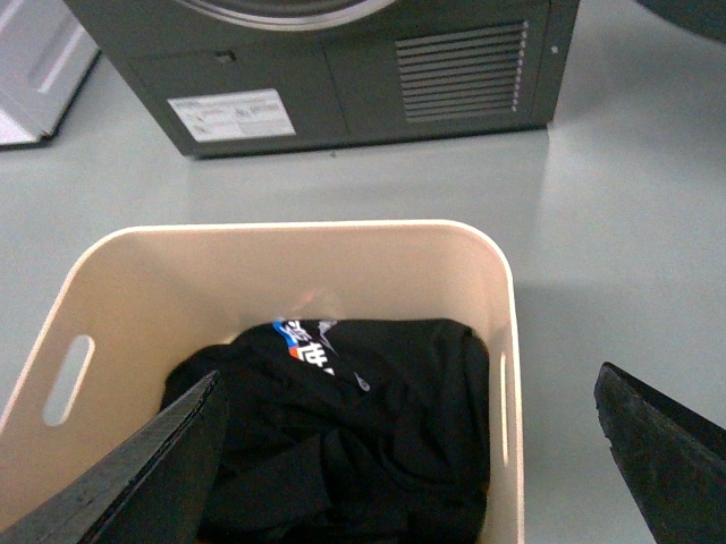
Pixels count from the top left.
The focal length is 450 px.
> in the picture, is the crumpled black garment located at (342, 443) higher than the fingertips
no
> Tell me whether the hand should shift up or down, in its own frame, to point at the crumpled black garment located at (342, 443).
down
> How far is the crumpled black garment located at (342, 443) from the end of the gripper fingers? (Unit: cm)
34.2 centimetres
